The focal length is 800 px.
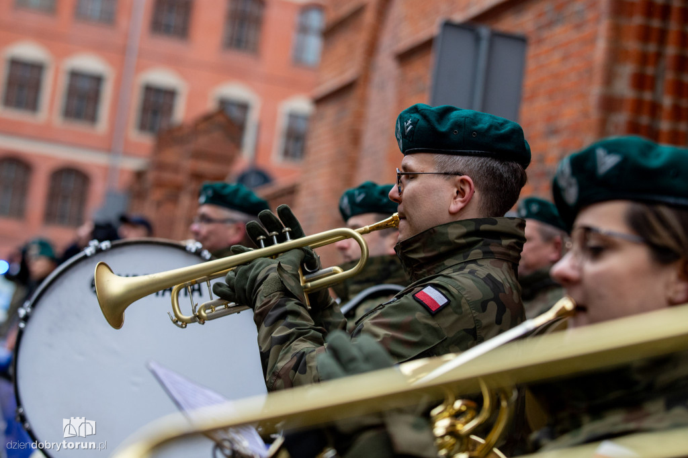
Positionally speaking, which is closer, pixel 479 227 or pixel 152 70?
pixel 479 227

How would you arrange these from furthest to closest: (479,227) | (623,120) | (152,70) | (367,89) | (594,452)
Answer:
(152,70) > (367,89) > (623,120) > (479,227) > (594,452)

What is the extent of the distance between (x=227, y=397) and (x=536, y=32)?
3.85 meters

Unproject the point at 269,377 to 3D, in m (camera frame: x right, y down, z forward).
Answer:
(-0.20, 0.39, 2.11)

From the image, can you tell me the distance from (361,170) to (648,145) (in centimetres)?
682

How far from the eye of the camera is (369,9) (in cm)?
859

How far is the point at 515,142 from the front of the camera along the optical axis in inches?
93.9

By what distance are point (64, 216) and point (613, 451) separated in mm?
30883

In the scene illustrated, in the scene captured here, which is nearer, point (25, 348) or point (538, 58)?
point (25, 348)

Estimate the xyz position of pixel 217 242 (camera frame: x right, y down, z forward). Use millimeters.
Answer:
(-676, 70, 4254)

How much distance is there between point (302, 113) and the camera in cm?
3266

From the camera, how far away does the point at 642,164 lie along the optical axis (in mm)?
1573

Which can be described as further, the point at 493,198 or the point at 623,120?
the point at 623,120

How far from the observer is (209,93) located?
102 ft

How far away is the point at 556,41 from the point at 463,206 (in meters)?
3.43

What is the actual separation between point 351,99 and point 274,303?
6847mm

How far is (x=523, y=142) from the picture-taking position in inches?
95.0

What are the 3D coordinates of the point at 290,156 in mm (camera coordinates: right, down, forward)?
(-2189, -2960, 32656)

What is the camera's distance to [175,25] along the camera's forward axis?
103ft

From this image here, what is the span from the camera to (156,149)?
16.6 metres

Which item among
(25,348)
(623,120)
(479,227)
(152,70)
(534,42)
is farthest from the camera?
(152,70)

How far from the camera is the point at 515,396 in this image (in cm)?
172

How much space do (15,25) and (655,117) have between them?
29.1m
